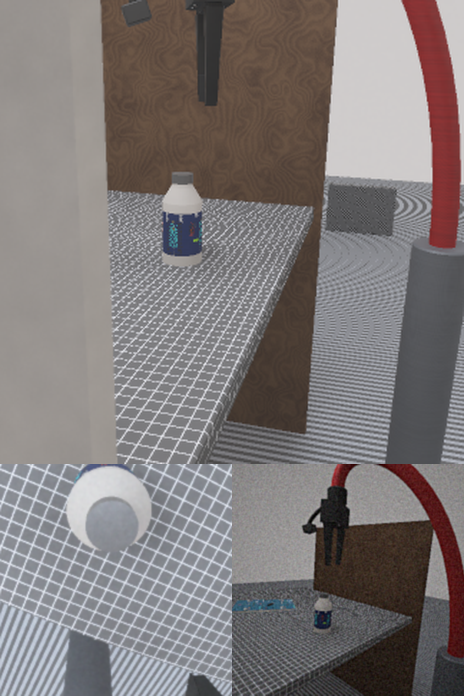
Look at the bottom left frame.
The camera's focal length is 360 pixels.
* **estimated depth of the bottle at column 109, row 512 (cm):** 19
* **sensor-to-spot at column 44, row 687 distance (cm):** 120
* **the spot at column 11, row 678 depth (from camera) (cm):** 117
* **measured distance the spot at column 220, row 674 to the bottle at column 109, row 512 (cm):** 30
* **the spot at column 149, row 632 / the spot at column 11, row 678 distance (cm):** 93
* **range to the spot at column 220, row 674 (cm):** 41
